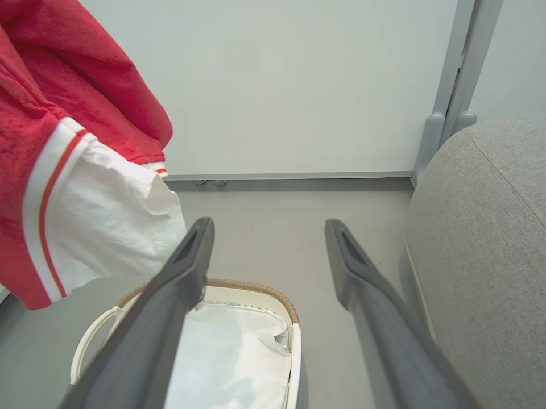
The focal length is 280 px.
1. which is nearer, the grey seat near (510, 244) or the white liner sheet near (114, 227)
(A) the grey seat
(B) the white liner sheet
(B)
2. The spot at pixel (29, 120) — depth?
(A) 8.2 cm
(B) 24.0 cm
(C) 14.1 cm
(C)
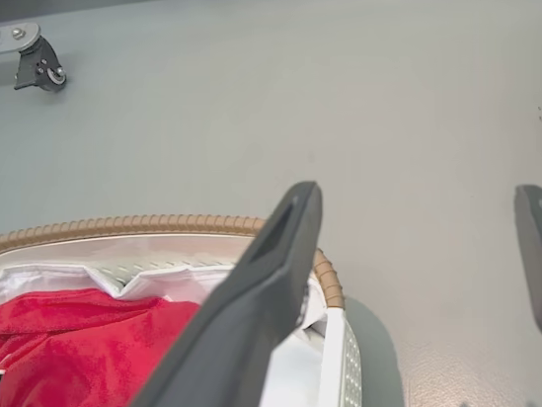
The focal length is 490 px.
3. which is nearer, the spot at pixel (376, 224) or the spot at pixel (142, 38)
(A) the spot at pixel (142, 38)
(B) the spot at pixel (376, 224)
(B)
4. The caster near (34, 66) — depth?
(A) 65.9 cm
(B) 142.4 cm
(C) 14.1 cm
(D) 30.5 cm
(A)
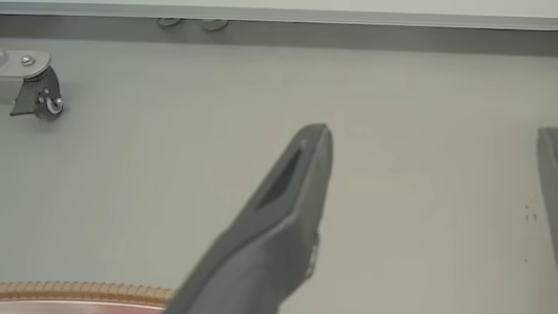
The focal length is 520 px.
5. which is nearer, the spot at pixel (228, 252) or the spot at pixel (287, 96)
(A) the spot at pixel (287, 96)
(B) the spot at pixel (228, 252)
(B)
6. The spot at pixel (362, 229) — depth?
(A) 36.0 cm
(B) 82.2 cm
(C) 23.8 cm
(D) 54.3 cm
(D)
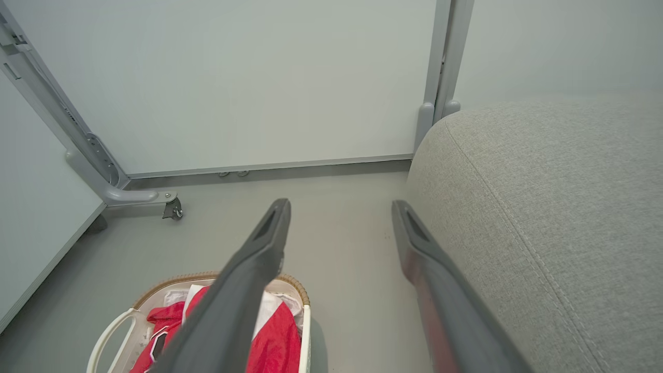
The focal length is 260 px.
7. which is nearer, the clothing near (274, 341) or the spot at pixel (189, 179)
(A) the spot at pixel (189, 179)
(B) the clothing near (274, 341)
(B)
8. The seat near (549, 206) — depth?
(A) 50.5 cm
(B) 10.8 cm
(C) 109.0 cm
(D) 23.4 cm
(D)
